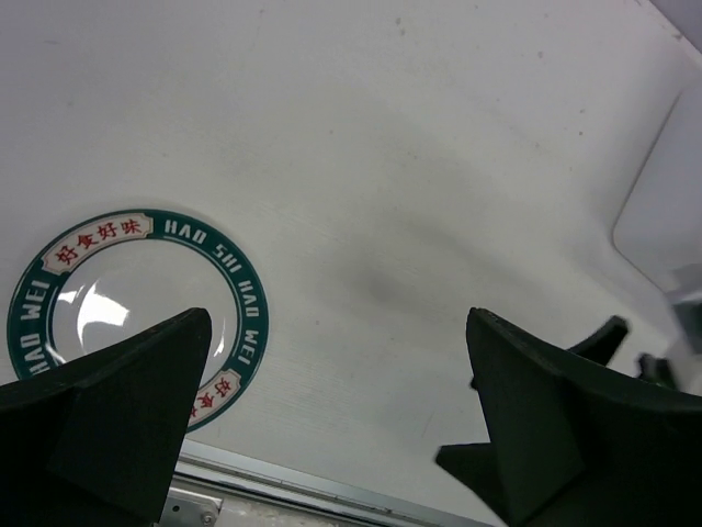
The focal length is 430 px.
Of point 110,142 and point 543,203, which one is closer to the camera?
point 110,142

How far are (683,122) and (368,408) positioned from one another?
53.2 cm

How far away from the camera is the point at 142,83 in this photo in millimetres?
359

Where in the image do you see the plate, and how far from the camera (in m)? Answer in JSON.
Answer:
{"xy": [144, 276], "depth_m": 0.366}

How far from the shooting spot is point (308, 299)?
42.4cm

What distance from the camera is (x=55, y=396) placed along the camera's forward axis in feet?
0.24

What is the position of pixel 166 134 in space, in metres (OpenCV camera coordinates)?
(-0.163, -0.117, 0.369)

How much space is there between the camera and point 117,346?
0.346 ft

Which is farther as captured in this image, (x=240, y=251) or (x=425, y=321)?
(x=425, y=321)

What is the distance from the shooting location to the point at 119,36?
1.150 feet

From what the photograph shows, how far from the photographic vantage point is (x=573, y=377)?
83 mm

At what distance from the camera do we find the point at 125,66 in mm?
354

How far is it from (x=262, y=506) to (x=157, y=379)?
375mm

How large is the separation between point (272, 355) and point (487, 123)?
0.34 metres

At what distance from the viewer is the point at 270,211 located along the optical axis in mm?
405

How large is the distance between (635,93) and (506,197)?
24.6 centimetres

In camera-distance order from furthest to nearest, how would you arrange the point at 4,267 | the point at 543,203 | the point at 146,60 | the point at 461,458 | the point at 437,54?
1. the point at 543,203
2. the point at 437,54
3. the point at 146,60
4. the point at 4,267
5. the point at 461,458

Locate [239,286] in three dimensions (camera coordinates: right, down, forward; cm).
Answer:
(-10.4, 1.5, 38.8)
